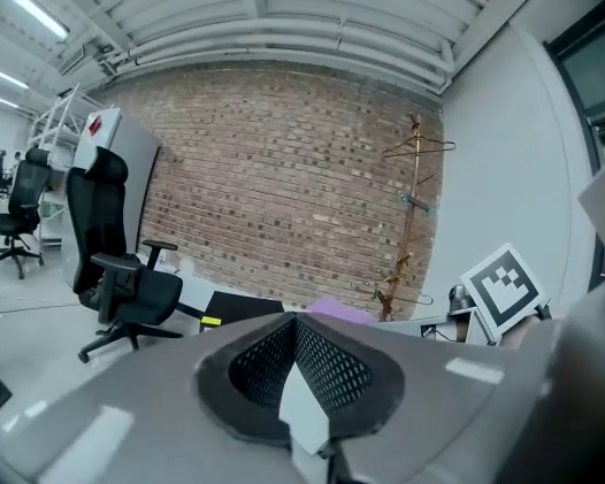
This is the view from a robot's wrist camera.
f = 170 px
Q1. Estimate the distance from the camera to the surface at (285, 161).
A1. roughly 1.24 m

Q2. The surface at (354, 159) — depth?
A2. roughly 1.24 m

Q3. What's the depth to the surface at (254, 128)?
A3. roughly 1.22 m

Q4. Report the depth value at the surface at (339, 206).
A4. roughly 1.27 m

